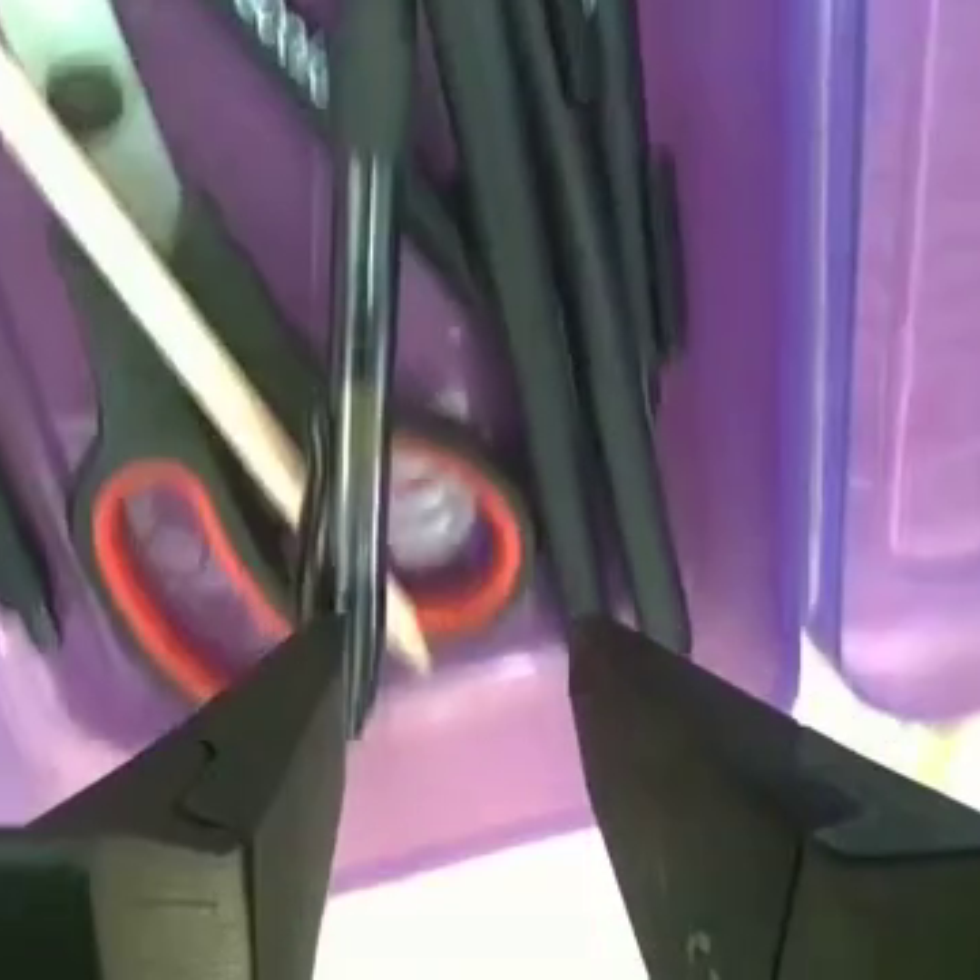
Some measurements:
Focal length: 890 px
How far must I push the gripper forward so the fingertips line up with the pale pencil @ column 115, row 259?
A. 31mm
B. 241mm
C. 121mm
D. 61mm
A.
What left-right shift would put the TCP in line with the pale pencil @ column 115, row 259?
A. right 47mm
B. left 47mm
B.
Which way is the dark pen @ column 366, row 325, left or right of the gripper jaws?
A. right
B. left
B.
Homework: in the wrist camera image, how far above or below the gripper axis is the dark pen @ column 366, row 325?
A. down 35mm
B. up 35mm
B.
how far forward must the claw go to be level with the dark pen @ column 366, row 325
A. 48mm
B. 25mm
B.
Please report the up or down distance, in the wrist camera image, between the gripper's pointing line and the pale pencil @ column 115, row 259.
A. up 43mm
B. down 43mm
A.
